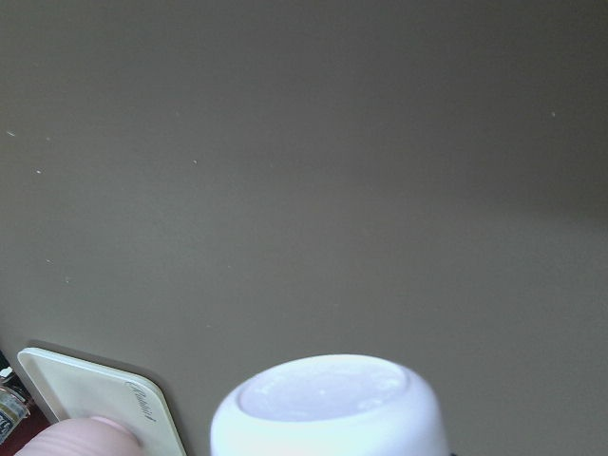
[request] What's farther from the viewpoint: the spot at (285,360) or the spot at (203,122)?
[reply] spot at (285,360)
[request] Distance of the spot at (539,42) from the lens in inches? Digits only.
[reply] 8.6
[request] what depth is the spot at (529,176) at
Measure in inches. Digits only.
[reply] 10.2
[request] What distance separates the spot at (587,367) from the camera in inches? Digits only.
[reply] 13.1
